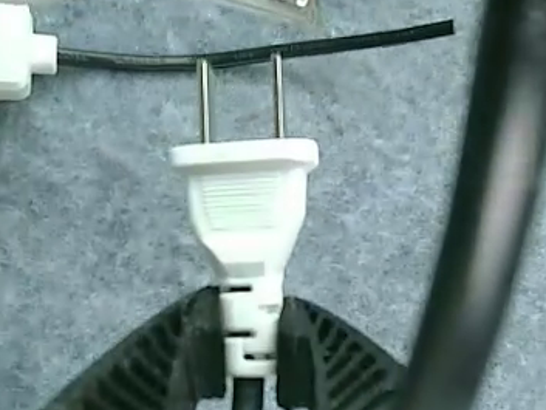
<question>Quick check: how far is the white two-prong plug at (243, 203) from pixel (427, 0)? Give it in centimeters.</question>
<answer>17.0cm.</answer>
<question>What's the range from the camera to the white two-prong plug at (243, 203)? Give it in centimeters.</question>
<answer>12.3cm.</answer>
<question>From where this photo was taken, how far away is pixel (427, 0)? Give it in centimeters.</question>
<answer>26.1cm.</answer>
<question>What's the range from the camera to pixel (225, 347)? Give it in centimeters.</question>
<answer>12.4cm.</answer>
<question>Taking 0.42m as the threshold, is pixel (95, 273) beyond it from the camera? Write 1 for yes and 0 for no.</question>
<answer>0</answer>
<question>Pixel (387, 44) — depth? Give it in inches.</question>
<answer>10.0in.</answer>
